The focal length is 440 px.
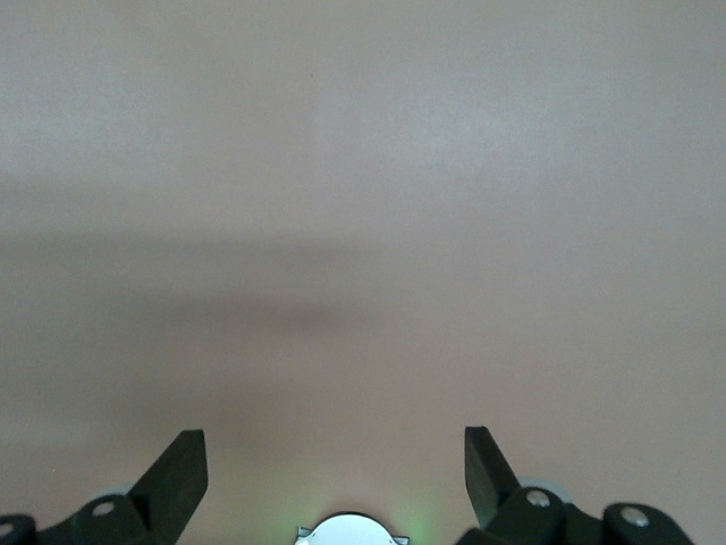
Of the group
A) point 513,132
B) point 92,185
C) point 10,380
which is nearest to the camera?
point 513,132

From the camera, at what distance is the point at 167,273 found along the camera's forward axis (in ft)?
2.124

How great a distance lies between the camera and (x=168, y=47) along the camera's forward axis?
584mm

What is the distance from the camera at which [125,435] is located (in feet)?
2.322

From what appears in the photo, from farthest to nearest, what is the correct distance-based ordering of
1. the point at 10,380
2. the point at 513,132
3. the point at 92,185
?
the point at 10,380, the point at 92,185, the point at 513,132

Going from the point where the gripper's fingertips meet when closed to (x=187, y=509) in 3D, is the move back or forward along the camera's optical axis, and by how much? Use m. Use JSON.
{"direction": "back", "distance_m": 0.029}

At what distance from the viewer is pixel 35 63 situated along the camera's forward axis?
0.598 m

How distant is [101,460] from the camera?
720mm

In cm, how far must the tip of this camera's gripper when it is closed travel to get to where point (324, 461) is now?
58.3

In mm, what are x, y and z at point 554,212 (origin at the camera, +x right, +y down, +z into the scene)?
(257, -84, 597)

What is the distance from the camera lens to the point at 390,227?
614 mm

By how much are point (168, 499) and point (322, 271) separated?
1.694 feet

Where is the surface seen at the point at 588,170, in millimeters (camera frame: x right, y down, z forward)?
(297, -138, 583)

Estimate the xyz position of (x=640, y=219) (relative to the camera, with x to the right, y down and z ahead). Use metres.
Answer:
(0.373, -0.074, 0.591)

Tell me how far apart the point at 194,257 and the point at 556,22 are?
0.579 meters

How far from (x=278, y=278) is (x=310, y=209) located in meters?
0.111

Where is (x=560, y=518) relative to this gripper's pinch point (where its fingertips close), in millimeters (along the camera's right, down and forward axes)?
(55, -4, -65)

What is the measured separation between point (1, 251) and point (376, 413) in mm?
617

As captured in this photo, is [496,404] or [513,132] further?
[496,404]

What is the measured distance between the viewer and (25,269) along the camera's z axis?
66.0cm

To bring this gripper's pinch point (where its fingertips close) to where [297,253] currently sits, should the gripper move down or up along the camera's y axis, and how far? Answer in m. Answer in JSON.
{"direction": "up", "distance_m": 0.089}

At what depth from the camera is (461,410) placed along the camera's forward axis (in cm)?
66.2

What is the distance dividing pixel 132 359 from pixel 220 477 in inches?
9.39

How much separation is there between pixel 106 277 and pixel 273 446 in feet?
1.198

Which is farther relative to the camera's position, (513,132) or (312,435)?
(312,435)

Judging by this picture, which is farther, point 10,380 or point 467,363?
point 10,380

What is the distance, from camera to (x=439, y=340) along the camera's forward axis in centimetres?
64.2
